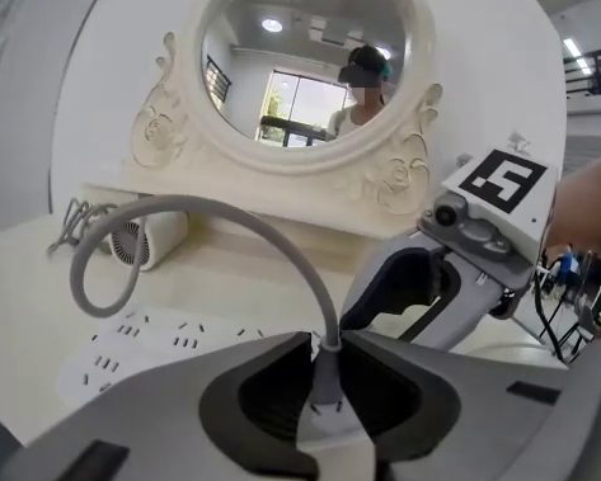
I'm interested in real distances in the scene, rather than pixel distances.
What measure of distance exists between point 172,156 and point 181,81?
0.520 feet

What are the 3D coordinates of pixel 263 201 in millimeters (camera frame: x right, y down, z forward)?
(-73, -77, 373)

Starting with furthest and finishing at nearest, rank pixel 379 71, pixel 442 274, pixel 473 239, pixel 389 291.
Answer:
pixel 379 71 → pixel 389 291 → pixel 442 274 → pixel 473 239

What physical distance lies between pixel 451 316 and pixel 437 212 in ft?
0.26

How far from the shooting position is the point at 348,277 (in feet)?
1.03

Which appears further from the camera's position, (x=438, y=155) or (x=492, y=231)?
(x=438, y=155)

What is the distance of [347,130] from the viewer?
349 millimetres

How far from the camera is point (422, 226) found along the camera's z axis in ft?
0.49

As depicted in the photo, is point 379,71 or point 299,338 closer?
point 299,338

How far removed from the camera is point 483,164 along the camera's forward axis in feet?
0.35

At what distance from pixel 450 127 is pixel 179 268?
22.77 inches

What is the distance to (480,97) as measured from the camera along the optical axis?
0.915ft

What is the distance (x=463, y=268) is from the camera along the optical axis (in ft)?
0.35

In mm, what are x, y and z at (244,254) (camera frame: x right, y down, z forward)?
(-94, 24, 319)

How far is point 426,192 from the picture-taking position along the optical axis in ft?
1.16

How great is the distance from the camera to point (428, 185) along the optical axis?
0.35 meters

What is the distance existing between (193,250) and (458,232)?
33.5 cm

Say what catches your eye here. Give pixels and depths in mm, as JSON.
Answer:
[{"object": "plug", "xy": [324, 385], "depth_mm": 99}]
